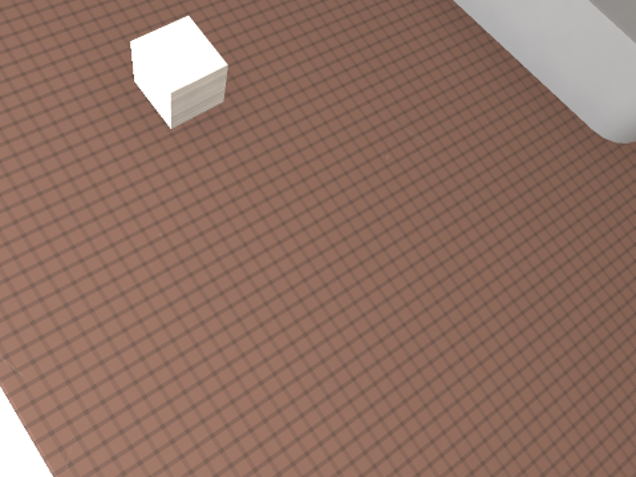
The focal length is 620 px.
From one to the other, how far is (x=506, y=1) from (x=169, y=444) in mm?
416

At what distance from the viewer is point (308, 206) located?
0.435m

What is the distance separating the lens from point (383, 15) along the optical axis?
51.3 centimetres

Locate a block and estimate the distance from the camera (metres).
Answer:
[179,71], 0.402 metres

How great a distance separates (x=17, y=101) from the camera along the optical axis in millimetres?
418

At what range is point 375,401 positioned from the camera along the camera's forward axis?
394mm

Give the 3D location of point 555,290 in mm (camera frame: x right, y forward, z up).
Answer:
(178, 454, -39)

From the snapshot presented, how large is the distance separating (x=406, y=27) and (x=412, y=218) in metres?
0.171

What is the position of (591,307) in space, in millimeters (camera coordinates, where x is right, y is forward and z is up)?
(206, 455, -52)

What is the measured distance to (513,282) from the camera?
44.9 cm

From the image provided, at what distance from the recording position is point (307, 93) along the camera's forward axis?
0.469 m

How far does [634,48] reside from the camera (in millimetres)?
449

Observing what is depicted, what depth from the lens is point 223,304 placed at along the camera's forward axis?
0.397 meters
